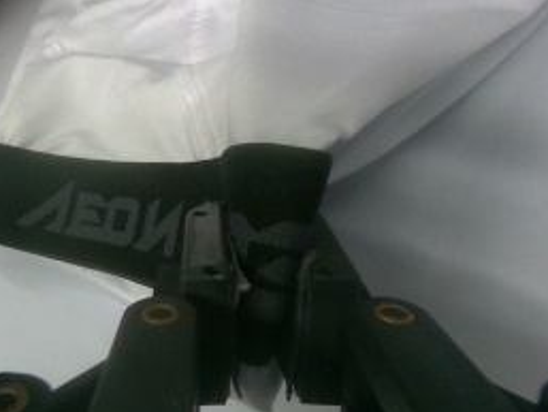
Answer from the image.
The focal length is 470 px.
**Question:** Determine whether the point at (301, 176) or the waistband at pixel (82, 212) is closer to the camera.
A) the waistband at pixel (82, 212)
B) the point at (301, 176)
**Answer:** B

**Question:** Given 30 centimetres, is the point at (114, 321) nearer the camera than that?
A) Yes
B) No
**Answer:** A

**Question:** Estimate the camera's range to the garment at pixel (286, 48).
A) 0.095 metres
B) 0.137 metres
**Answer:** B

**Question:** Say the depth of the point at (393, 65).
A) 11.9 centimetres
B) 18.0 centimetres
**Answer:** A

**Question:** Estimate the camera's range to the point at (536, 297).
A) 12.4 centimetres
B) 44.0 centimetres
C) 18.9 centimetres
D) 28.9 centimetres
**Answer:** A

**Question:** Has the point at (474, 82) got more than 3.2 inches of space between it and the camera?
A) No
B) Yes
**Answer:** B

